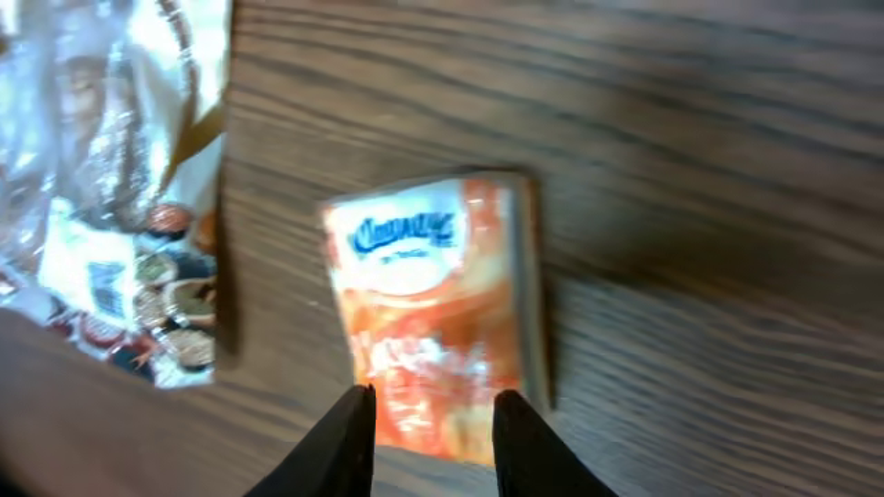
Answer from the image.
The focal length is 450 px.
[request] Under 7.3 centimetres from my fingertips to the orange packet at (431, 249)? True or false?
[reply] True.
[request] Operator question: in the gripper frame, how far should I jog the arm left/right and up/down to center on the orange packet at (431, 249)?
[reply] Left by 0.2 centimetres, up by 2.6 centimetres.
